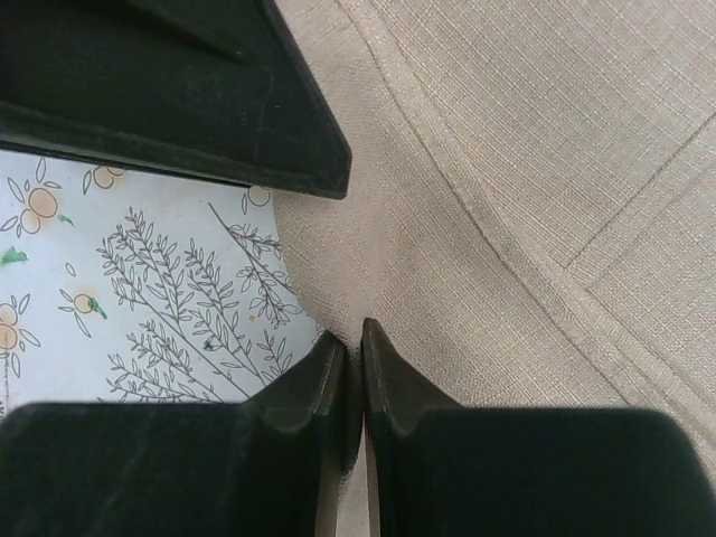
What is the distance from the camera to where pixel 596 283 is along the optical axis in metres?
0.145

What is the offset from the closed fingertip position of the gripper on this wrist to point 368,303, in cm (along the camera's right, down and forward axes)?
(0.5, -0.9, -0.8)

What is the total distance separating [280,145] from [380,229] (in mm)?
58

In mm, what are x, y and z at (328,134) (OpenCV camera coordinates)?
(-7, -31, 99)

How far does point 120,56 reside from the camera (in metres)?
0.070

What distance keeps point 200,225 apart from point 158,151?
9.8 centimetres

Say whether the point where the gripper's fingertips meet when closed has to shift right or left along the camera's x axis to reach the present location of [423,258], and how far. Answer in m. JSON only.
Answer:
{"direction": "right", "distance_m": 0.023}

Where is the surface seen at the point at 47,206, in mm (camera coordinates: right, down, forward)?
(-125, -27, 174)

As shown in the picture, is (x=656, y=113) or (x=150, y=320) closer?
(x=656, y=113)

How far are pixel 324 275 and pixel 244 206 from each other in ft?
0.180

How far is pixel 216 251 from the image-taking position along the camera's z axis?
167 mm

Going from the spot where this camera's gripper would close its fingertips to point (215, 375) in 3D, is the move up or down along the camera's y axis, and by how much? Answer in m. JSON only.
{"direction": "down", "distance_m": 0.021}

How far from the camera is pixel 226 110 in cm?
8.3

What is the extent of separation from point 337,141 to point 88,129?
0.052 meters

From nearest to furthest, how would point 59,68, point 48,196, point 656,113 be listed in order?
point 59,68 < point 656,113 < point 48,196

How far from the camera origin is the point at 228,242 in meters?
0.166

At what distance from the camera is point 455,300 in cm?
15.1

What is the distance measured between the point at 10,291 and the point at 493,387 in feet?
0.646

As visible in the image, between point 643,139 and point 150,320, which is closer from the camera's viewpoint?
point 643,139

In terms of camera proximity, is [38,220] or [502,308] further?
[38,220]

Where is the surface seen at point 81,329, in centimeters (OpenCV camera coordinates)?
(-11.4, 2.3, 17.9)

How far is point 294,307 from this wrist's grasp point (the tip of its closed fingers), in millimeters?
29

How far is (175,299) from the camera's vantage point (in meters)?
0.172

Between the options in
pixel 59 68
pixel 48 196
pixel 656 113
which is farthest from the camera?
pixel 48 196

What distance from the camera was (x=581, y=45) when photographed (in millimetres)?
137

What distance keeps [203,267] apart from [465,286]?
3.87 inches

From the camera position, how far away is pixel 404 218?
0.481ft
